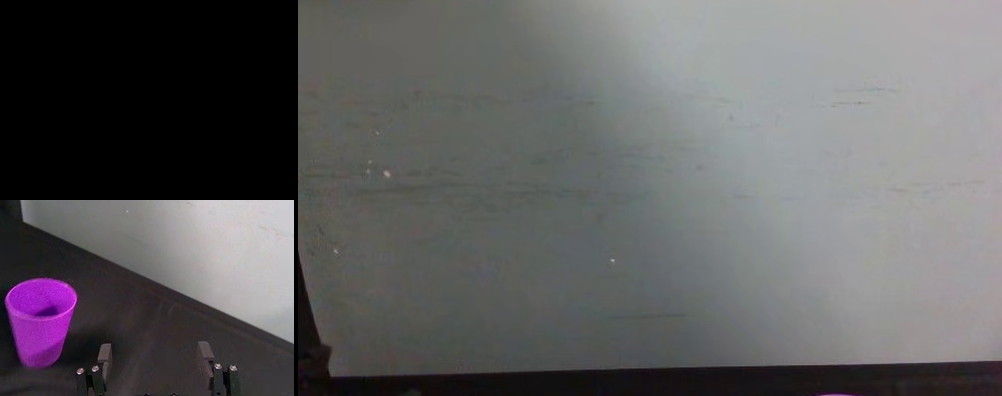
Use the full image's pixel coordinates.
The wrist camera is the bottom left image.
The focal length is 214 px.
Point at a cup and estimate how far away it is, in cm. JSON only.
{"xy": [40, 320], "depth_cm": 18.4}
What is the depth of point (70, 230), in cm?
86.7
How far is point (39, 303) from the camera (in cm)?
24.0
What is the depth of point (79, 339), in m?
0.284
